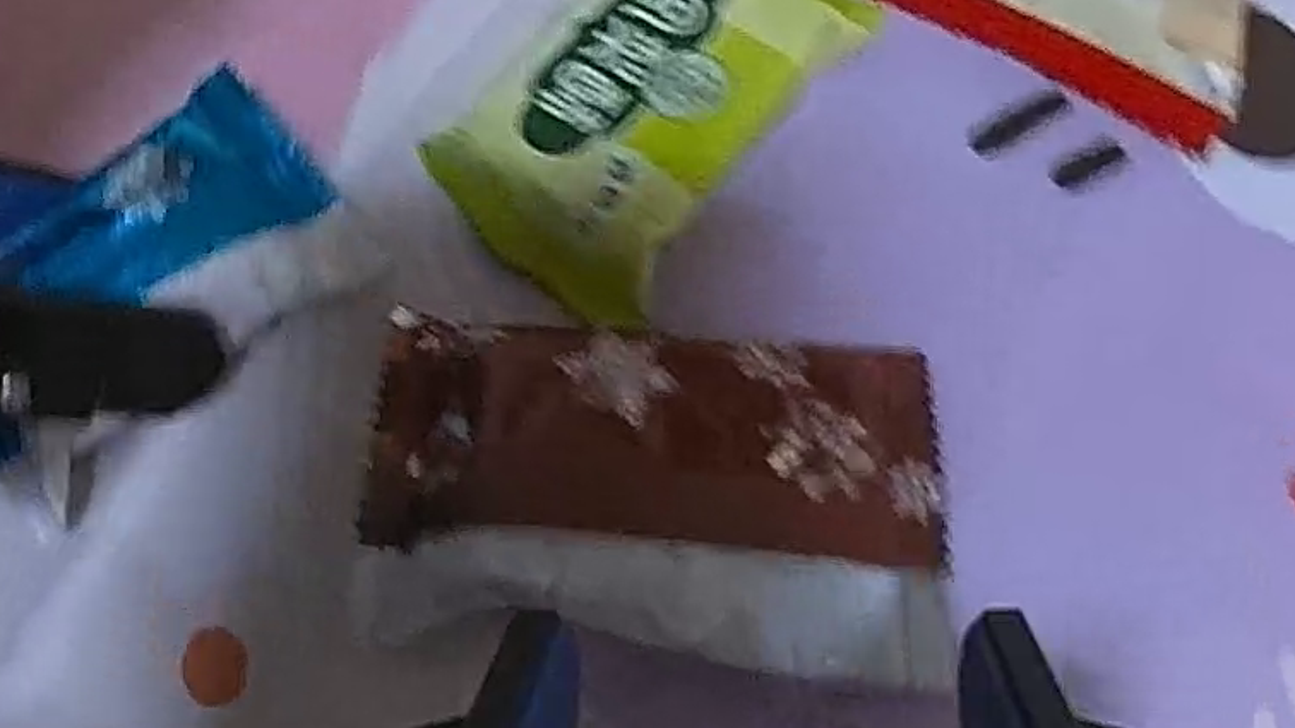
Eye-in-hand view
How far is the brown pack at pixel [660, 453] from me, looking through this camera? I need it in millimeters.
About 140 millimeters
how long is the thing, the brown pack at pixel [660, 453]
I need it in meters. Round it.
About 0.08 meters
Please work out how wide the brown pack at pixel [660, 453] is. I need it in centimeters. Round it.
About 4 centimeters
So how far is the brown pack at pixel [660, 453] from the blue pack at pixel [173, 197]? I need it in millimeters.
About 87 millimeters
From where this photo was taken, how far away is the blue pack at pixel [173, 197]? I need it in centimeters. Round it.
About 14 centimeters
